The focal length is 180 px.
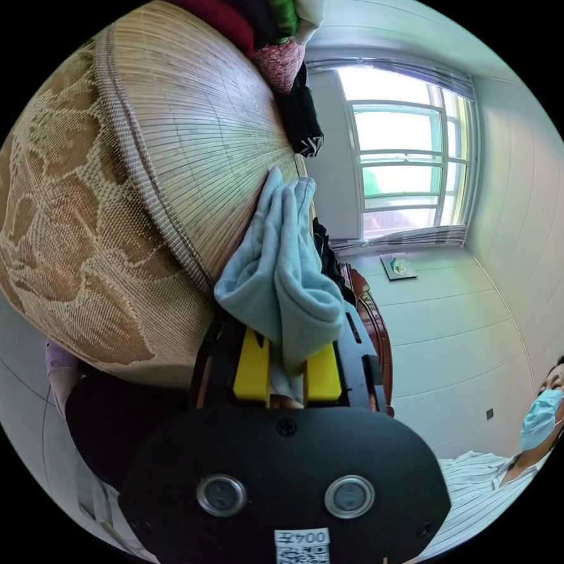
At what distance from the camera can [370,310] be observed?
3.253 meters

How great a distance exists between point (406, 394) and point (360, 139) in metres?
4.775

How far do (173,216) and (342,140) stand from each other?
3978mm

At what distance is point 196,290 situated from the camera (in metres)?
0.171

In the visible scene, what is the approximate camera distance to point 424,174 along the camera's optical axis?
9.226ft

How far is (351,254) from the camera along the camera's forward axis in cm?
455.6

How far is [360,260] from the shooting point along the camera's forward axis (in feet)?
14.335

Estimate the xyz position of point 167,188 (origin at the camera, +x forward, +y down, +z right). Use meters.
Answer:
(0.125, -0.082, -0.100)

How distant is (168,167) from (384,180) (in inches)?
179.89

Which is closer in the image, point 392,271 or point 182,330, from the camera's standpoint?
point 182,330

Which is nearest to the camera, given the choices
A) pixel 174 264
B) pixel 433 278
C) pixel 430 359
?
pixel 174 264

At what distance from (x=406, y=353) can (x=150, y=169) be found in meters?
3.587

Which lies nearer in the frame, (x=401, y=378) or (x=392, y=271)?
(x=401, y=378)

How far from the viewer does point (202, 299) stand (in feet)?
0.590

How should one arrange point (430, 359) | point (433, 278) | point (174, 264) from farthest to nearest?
1. point (433, 278)
2. point (430, 359)
3. point (174, 264)

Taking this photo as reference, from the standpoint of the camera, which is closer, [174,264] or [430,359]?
[174,264]

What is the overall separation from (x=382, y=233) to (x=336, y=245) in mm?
1296

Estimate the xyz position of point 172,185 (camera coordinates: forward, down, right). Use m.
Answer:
(0.131, -0.088, -0.099)

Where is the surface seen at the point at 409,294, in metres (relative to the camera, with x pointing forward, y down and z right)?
(3.236, 0.245, 2.759)

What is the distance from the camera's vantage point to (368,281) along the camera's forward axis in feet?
12.673

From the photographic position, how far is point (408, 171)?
9.613ft

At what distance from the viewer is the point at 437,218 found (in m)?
3.307

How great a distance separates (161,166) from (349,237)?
15.350ft
